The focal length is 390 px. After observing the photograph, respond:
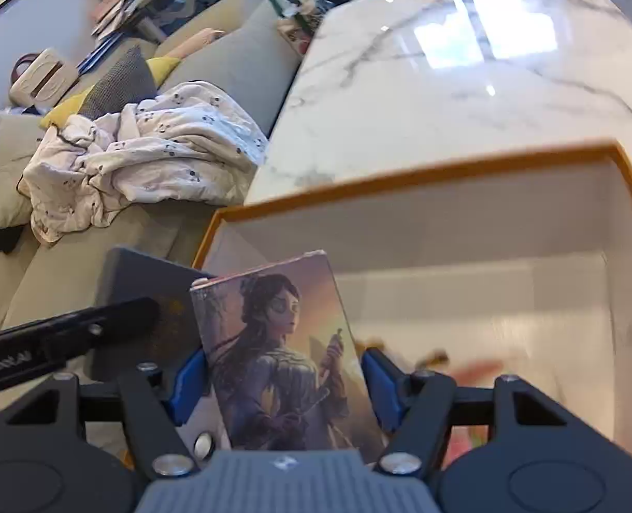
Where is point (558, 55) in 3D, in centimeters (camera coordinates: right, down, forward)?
(30.6, -24.8, 36.2)

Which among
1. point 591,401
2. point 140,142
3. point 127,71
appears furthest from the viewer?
point 127,71

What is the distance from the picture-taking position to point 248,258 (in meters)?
0.333

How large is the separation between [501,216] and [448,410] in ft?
0.614

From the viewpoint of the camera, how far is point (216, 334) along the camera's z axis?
0.106m

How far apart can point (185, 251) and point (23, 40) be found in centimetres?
145.9

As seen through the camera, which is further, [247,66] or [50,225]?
[247,66]

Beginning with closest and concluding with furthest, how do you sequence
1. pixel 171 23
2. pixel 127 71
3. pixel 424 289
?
1. pixel 424 289
2. pixel 127 71
3. pixel 171 23

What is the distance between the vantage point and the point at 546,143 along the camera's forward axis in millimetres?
317

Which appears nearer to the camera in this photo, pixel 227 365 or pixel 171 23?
pixel 227 365

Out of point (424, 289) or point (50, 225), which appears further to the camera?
point (50, 225)

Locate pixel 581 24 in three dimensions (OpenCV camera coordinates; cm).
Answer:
(37.3, -31.7, 36.4)

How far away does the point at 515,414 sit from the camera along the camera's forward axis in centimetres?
7.4

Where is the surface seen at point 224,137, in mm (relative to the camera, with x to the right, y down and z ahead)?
(-213, -279, 858)

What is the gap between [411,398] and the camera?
9.0 centimetres

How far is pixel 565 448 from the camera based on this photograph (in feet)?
0.170

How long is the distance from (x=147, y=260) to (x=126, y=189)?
25.77 inches

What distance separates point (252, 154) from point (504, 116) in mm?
676

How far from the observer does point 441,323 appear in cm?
28.7

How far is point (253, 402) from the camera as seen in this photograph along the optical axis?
0.102 meters

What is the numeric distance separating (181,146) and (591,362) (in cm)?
83.5

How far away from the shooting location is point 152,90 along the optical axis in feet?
3.238

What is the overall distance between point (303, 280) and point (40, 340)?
0.115 m
